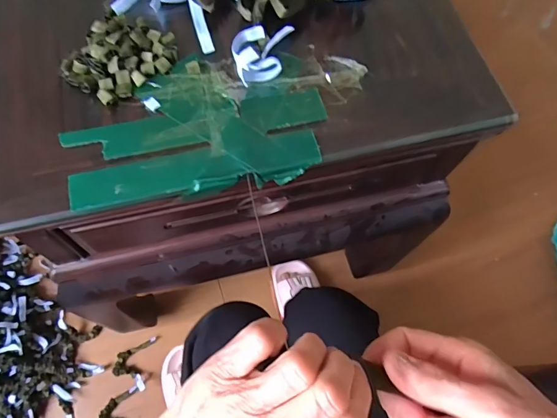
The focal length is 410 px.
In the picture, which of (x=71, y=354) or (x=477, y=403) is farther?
(x=71, y=354)

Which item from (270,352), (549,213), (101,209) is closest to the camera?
(270,352)

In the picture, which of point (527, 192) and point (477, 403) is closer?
point (477, 403)

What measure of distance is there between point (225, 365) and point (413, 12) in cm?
47.4

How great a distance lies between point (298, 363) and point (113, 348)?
0.804 m

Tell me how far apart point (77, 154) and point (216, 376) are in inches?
11.52

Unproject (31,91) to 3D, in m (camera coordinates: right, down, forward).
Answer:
(-0.266, -0.127, 0.428)

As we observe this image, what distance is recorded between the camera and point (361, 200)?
0.563m

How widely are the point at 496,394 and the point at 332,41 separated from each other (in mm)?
400

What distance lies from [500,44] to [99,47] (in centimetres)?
127.0

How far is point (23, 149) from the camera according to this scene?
0.398m

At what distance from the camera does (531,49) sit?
47.71 inches

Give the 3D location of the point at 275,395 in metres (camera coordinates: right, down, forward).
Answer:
(-0.002, 0.088, 0.194)

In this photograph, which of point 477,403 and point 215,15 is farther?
point 215,15

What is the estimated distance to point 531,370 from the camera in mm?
664

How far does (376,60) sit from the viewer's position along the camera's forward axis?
1.541 feet

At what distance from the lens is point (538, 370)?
26.31 inches

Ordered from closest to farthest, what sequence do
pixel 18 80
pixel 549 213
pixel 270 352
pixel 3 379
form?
pixel 270 352 < pixel 18 80 < pixel 3 379 < pixel 549 213

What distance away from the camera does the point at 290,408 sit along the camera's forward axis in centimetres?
19.3

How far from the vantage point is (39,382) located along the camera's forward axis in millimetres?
807

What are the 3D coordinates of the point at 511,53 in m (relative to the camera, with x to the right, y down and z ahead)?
(0.698, -0.467, 1.262)

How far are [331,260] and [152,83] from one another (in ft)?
2.159

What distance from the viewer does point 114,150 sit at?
40.5 centimetres
